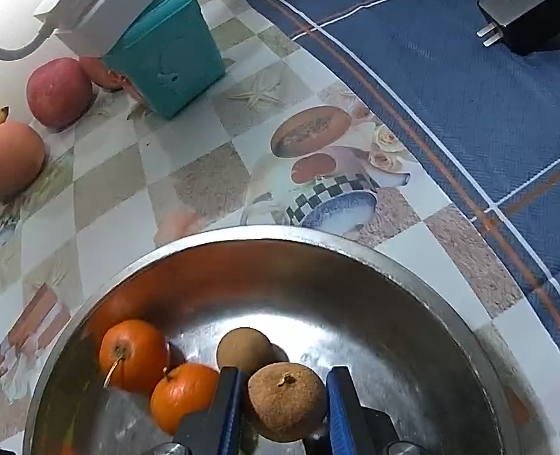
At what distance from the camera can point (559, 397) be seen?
128 mm

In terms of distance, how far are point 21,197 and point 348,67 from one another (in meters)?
0.321

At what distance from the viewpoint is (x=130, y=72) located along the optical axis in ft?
0.864

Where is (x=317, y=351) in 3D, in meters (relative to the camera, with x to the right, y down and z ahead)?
(0.017, 0.057, 0.175)

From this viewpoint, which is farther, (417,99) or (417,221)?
(417,99)

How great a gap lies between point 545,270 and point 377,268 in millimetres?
90

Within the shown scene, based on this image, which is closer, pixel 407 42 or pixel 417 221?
pixel 417 221

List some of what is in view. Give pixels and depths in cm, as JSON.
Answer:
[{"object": "brown fruit", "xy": [286, 402], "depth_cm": 10.4}]

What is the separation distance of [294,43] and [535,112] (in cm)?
19.7

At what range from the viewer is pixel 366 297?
0.529 feet

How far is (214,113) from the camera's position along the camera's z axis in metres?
0.290

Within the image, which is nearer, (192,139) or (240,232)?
(240,232)

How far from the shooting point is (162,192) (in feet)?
0.852

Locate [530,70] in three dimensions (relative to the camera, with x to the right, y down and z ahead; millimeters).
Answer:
(177, -119, 228)

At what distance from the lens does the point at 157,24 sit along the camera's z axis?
0.244 m

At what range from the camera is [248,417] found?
108 millimetres

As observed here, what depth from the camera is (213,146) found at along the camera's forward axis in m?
0.269

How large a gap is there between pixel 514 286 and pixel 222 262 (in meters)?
0.140
